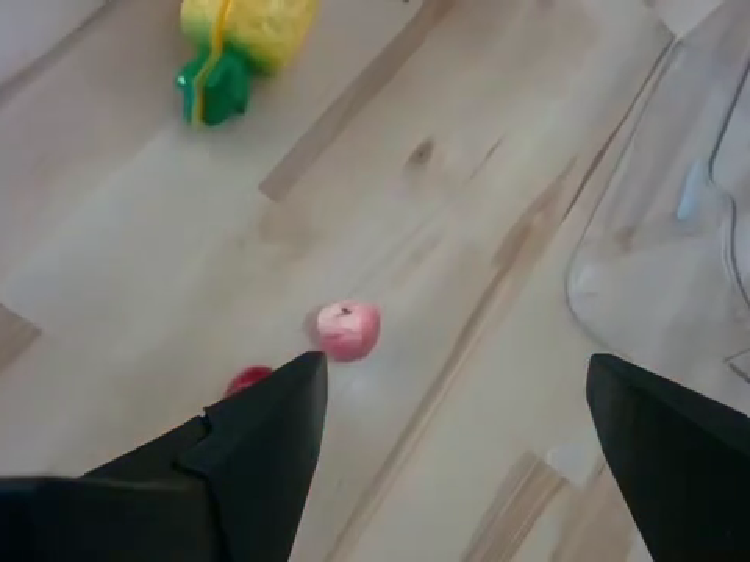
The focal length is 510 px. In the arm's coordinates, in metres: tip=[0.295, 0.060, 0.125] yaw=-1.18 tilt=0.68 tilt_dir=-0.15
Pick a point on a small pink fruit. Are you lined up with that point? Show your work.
Small pink fruit: pixel (350, 327)
Spot straight below the gripper: (331, 387)
Offset right in the image ≈ 0.002 m
Offset up in the image ≈ 0.024 m
Image right, in the arm's axes = (cos(yaw), sin(yaw)) = (cos(-1.18), sin(-1.18)) = (0.381, -0.925)
Image up, in the arm's axes = (-sin(yaw), cos(yaw)) = (0.925, 0.381)
Move = offset right × image right + offset up × image up = 0.002 × (0.381, -0.925) + 0.024 × (0.925, 0.381) = (0.023, 0.007) m
Target = tip + move = (0.295, 0.060) + (0.023, 0.007) = (0.318, 0.067) m
Distance to move = √(0.023² + 0.007²) = 0.024 m
Lined up (within 0.02 m)? 0.024 ≥ 0.02, so no
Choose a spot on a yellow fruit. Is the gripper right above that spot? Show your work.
Yellow fruit: pixel (247, 32)
Spot straight below the gripper: (331, 387)
Offset right in the image ≈ -0.047 m
Offset up in the image ≈ 0.132 m
Image right, in the arm's axes = (cos(yaw), sin(yaw)) = (cos(-1.18), sin(-1.18)) = (0.381, -0.925)
Image up, in the arm's axes = (-sin(yaw), cos(yaw)) = (0.925, 0.381)
Move = offset right × image right + offset up × image up = -0.047 × (0.381, -0.925) + 0.132 × (0.925, 0.381) = (0.104, 0.094) m
Target = tip + move = (0.295, 0.060) + (0.104, 0.094) = (0.399, 0.154) m
Distance to move = √(0.104² + 0.094²) = 0.140 m
Lined up (within 0.02 m)? 0.140 ≥ 0.02, so no
